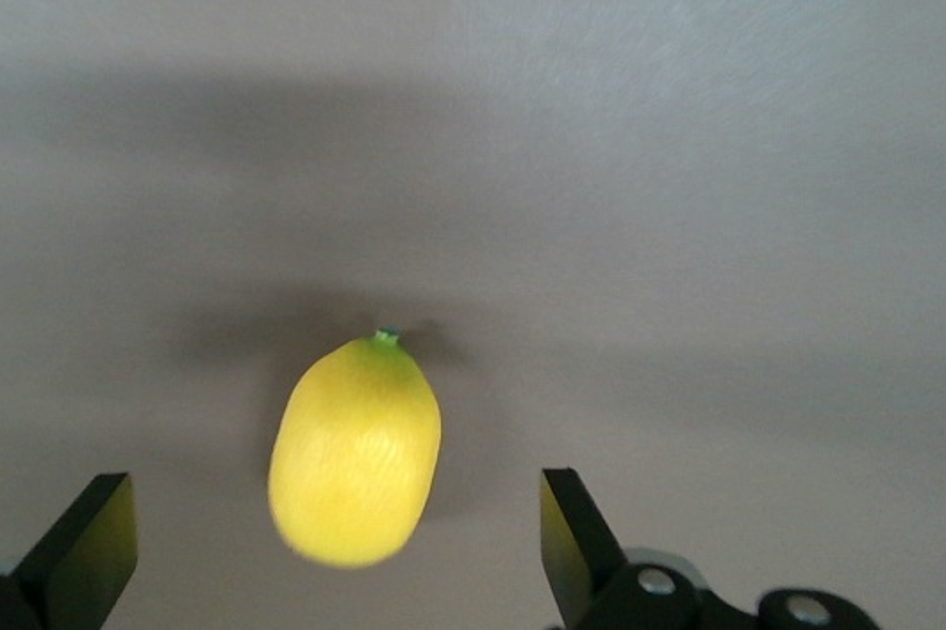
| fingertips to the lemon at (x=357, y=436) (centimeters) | 7.1 |
